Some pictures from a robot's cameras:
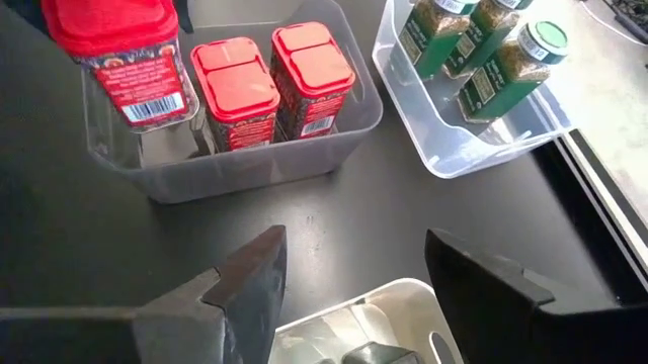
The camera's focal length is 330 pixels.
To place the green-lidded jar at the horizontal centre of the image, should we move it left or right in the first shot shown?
left
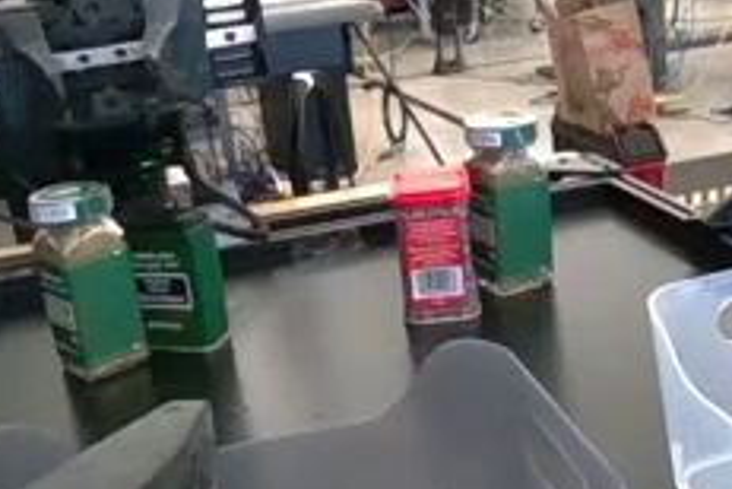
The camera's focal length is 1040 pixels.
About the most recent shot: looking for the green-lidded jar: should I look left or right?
left
